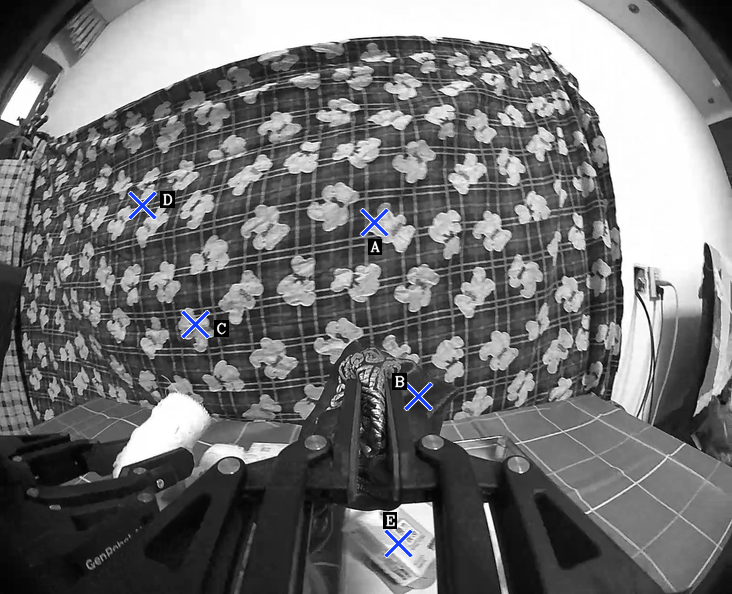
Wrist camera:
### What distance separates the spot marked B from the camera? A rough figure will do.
12 cm

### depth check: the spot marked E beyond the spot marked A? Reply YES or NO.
NO

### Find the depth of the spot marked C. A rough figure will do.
41 cm

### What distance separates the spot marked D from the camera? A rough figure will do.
38 cm

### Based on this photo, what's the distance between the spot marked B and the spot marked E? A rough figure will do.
14 cm

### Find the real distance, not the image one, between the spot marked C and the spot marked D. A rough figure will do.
28 cm

